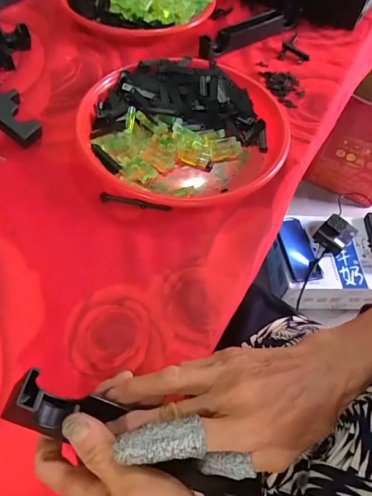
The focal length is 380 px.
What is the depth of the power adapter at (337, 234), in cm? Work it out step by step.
Edge pixels: (346, 221), (323, 248)
Real span: about 8.4 cm
Apparent span = sqrt((346 - 323)^2 + (248 - 221)^2) = 35 px
Distance = focal length * real span / apparent span = 380 * 8.4 / 35 = 91.2 cm
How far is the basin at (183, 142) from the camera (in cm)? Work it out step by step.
Edge pixels: (76, 132), (289, 132)
Real span: about 26.0 cm
Apparent span = 289 - 76 = 213 px
Distance = focal length * real span / apparent span = 380 * 26.0 / 213 = 46.4 cm
